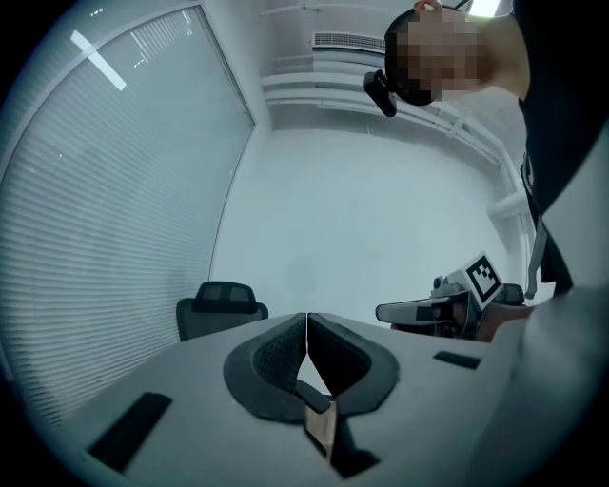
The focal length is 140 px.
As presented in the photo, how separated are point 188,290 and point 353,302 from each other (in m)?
1.15

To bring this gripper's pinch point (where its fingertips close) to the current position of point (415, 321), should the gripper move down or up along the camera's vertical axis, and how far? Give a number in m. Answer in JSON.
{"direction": "down", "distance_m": 0.053}

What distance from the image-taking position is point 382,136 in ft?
4.32

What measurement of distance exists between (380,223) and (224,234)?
1264 mm

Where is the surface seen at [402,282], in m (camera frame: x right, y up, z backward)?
(0.800, -0.329, -1.013)

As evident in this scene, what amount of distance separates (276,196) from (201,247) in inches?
29.36

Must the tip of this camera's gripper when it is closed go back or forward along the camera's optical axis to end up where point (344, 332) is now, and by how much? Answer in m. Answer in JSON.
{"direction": "back", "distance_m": 0.039}

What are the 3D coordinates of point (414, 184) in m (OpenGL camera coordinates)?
(1.102, 0.592, -1.176)

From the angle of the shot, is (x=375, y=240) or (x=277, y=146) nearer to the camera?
(x=375, y=240)

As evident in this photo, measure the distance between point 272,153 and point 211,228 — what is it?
1.01 metres

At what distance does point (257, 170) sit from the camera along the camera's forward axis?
132.1cm

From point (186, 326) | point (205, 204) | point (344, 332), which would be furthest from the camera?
point (205, 204)

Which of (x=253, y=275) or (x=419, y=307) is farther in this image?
(x=253, y=275)

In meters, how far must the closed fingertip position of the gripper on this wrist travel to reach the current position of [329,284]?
1.00

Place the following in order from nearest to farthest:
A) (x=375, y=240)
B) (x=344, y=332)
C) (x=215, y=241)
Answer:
(x=344, y=332)
(x=215, y=241)
(x=375, y=240)

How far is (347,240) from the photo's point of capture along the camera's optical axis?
3.655 feet

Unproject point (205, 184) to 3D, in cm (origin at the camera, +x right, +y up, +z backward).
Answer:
(-63.9, 37.7, -77.3)

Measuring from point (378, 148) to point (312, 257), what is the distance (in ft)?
4.45

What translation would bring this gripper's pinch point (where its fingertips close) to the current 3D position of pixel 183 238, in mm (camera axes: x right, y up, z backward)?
(-702, 79, -564)

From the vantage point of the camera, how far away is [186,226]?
0.69 metres

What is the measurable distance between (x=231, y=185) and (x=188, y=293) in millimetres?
849

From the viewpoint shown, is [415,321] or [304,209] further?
[304,209]

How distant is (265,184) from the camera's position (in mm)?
1276

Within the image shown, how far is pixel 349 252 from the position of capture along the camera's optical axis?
3.588 feet

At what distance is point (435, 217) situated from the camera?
43.09 inches

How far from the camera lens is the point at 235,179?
1052 millimetres

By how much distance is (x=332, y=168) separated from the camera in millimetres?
1261
